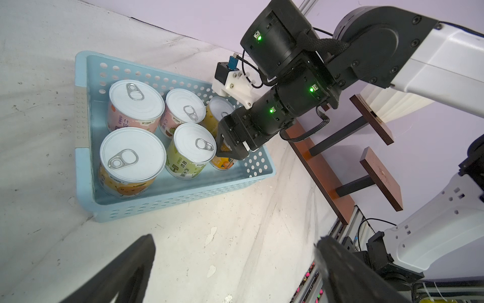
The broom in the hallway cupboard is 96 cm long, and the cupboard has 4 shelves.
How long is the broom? 96 cm
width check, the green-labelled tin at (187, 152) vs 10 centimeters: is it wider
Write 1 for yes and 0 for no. 0
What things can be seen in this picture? A blue plastic basket holding several tins, a pale tabletop, a black and white robot arm with a gripper, and some brown wooden furniture.
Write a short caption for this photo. A robot arm reaches into a basket of tins on a pale table.
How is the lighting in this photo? Bright and fairly even
